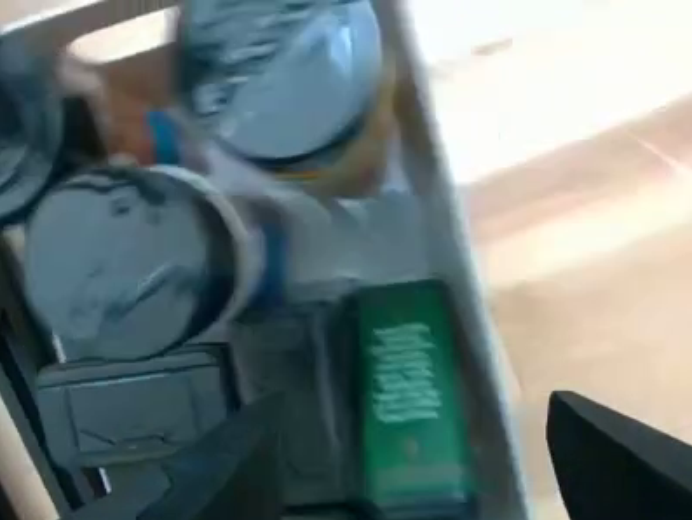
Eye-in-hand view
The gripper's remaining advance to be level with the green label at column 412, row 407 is 4.2 cm.
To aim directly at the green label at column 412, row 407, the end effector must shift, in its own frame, down.
